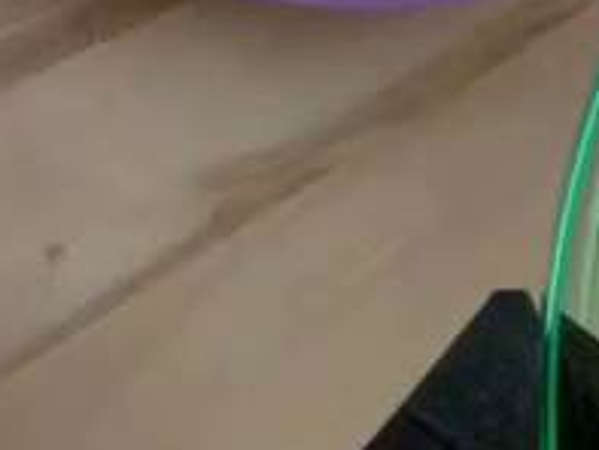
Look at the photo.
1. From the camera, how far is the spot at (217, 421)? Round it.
Approximately 8 inches.
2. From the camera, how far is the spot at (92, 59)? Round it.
Approximately 8 inches.
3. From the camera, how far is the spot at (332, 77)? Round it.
Approximately 9 inches.
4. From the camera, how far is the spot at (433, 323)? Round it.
Approximately 9 inches.
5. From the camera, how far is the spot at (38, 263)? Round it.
Approximately 8 inches.
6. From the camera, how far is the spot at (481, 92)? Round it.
Approximately 9 inches.
